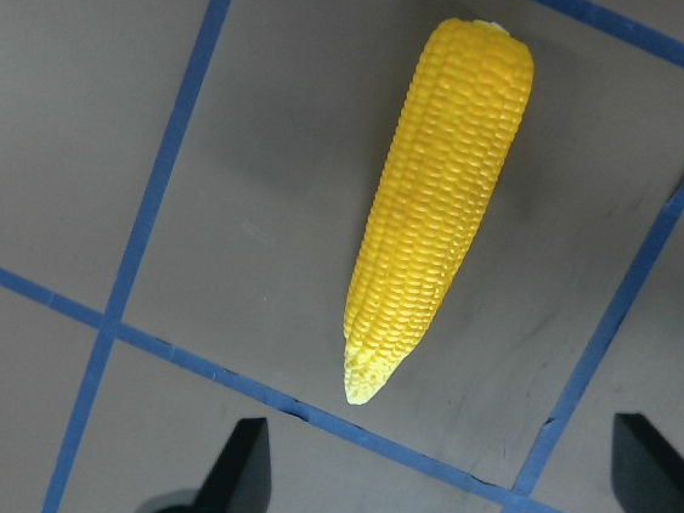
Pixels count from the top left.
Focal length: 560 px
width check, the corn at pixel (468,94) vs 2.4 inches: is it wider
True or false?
false
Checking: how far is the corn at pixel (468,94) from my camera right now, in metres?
around 0.221 metres
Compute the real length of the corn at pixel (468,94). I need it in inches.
around 7.1 inches
